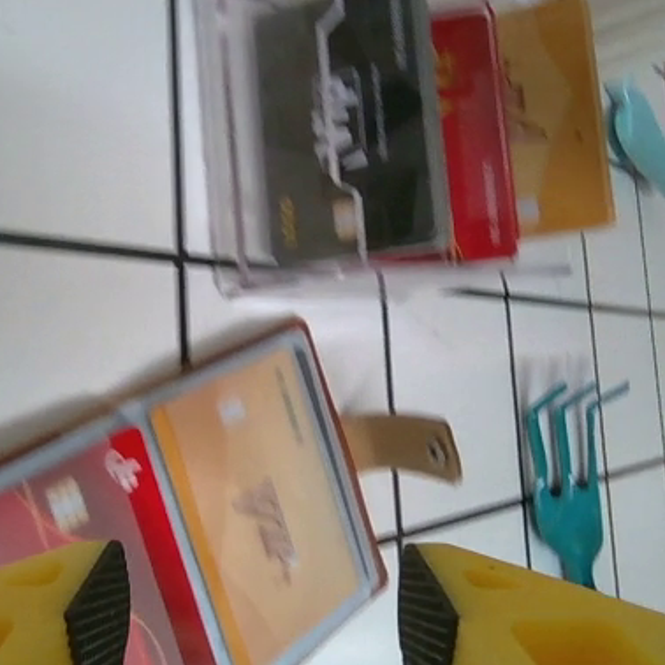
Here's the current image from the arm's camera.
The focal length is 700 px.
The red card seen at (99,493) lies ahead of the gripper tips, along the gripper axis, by sixty-six millimetres.
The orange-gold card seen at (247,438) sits two hundred eight millimetres from the camera.
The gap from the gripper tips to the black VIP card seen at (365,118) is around one hundred sixty millimetres.
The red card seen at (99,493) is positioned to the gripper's left.
